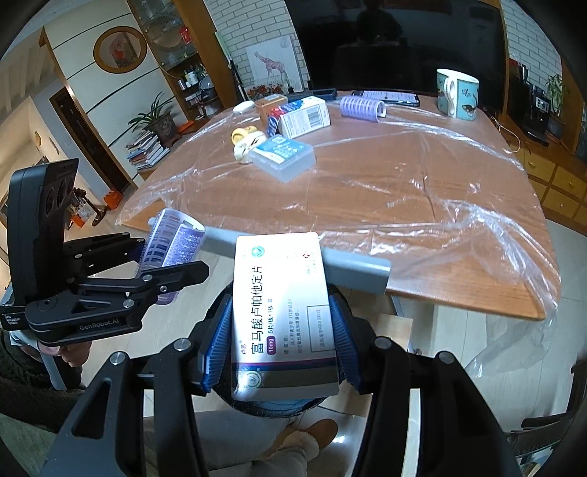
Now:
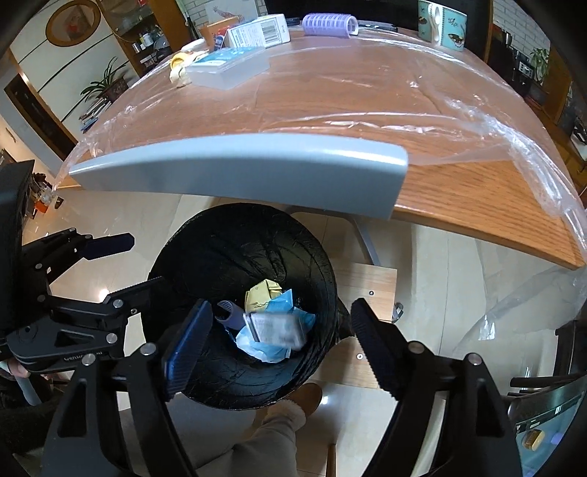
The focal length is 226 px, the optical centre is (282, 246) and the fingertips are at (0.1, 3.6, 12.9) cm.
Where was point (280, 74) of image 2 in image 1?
[323, 174]
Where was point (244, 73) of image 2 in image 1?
[297, 169]
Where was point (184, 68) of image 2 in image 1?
[247, 150]
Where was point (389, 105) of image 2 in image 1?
[396, 211]
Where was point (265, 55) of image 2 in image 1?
[312, 148]
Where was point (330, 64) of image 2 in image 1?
[360, 164]
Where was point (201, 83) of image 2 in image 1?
[261, 167]
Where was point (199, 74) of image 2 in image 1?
[261, 163]
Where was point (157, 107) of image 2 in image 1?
[225, 181]
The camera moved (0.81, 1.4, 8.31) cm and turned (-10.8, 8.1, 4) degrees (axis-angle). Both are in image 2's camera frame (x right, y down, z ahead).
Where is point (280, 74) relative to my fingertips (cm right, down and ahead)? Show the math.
Match in image 1: (323, 174)
Lens distortion: too large to triangulate
Depth by eye ≈ 15.3 cm
Right of the camera ≈ -0.2 cm
Down from the camera ≈ -14.8 cm
From the fingertips = (right, down, depth) - fingertips = (-0.2, -14.8, 15.3) - (0.1, 3.6, 12.9) = (-0.3, -18.4, 2.4) cm
Between the fingers? no
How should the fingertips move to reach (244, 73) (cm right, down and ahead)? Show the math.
Match in image 1: (297, 169)
Lens distortion: too large to triangulate
Depth by eye ≈ 15.4 cm
Right of the camera ≈ -3.4 cm
Down from the camera ≈ -15.2 cm
From the fingertips = (right, down, depth) - fingertips = (-3.4, -15.2, 15.4) - (0.1, 3.6, 12.9) = (-3.5, -18.8, 2.5) cm
Between the fingers? no
